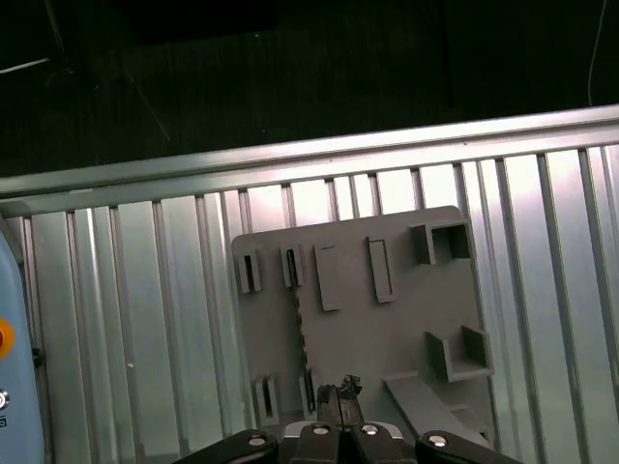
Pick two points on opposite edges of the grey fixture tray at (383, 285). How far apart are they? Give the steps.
Physical size ~ 20.9 cm
Edges: (246, 356), (480, 323)
Size in the image = sqrt((480 - 246)**2 + (356 - 323)**2) = 236 px
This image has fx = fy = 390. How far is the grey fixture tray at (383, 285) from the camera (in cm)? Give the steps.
Distance from the camera = focal length * physical size / size in the image = 390 * 20.9 / 236 = 34.5 cm
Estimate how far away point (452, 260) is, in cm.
34.2
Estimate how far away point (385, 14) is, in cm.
112.9
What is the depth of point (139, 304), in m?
0.34
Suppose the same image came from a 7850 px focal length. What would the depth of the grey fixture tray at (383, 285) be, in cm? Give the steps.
Distance from the camera = focal length * physical size / size in the image = 7850 * 20.9 / 236 = 695.2 cm
